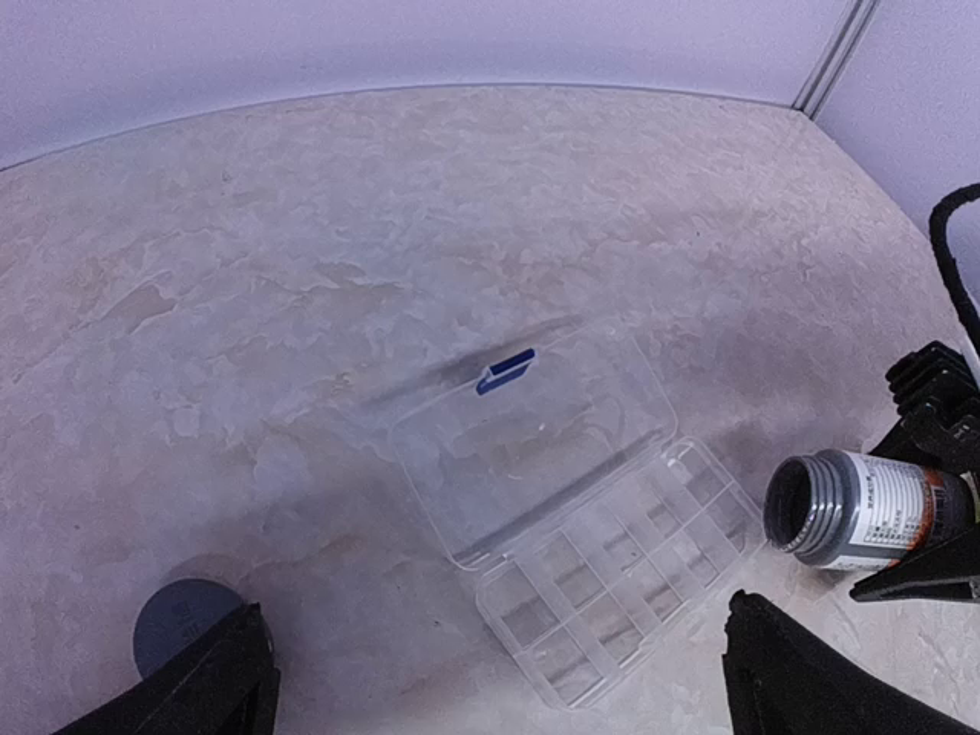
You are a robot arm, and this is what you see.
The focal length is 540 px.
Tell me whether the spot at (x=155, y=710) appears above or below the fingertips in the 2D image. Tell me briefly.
The spot at (x=155, y=710) appears below the fingertips in the 2D image.
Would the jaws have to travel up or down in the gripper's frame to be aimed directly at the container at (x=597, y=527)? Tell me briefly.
Move the gripper down.
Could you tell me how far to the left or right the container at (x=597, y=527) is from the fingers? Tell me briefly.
Around 5 centimeters right.
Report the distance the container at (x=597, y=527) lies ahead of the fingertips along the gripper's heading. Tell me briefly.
11 centimeters along the approach axis.
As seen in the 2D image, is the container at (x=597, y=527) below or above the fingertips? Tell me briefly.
In the 2D image, the container at (x=597, y=527) is above the fingertips.
